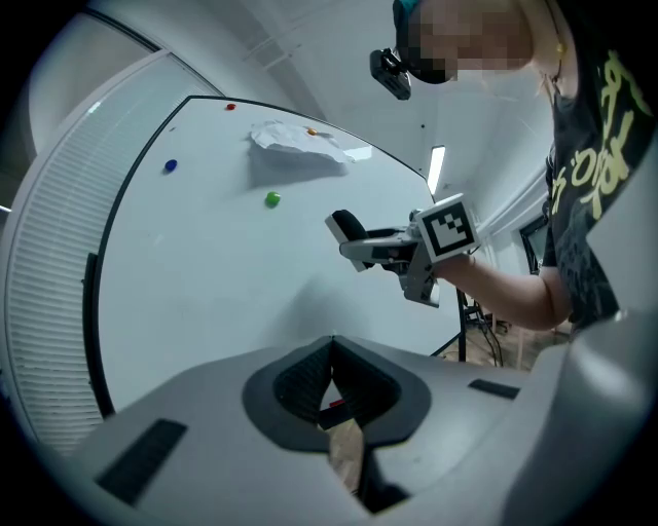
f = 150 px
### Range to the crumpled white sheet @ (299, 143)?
331 mm.

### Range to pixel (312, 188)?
363 mm.

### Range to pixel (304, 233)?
324 mm.

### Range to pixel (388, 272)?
406 mm.

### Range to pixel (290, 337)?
257 mm.

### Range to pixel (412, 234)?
201 mm.

